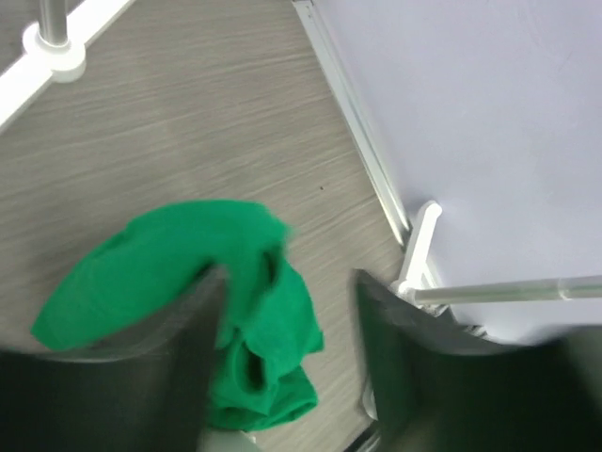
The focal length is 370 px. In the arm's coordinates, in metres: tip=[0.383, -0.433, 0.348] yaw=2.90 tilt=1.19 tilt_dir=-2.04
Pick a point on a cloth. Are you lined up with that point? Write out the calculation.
Cloth: pixel (258, 376)
Going straight down, the gripper lands at: (155, 306)
Gap right in the image ≈ 0.102 m
Gap up in the image ≈ -0.075 m
Image right, in the arm's axes = (cos(yaw), sin(yaw)) = (cos(2.90), sin(2.90)) = (-0.971, 0.239)
Image up, in the arm's axes = (-sin(yaw), cos(yaw)) = (-0.239, -0.971)
Move = gap right × image right + gap up × image up = 0.102 × (-0.971, 0.239) + (-0.075) × (-0.239, -0.971) = (-0.081, 0.097) m
Target = tip + move = (0.383, -0.433) + (-0.081, 0.097) = (0.302, -0.336) m
Length of the move = √((-0.081)² + 0.097²) = 0.126 m
Lined up (within 0.02 m)? 0.126 ≥ 0.02, so no
